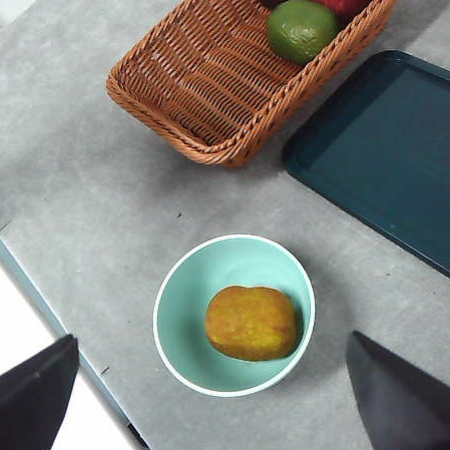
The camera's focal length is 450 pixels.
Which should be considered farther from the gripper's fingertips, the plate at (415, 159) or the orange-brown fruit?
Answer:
The plate
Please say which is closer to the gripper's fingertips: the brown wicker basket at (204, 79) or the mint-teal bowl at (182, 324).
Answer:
The mint-teal bowl
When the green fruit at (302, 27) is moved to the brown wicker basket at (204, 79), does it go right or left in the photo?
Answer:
Left
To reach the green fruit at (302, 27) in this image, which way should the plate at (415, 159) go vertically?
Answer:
Up
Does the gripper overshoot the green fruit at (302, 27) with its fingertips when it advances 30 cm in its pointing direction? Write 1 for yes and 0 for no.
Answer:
0
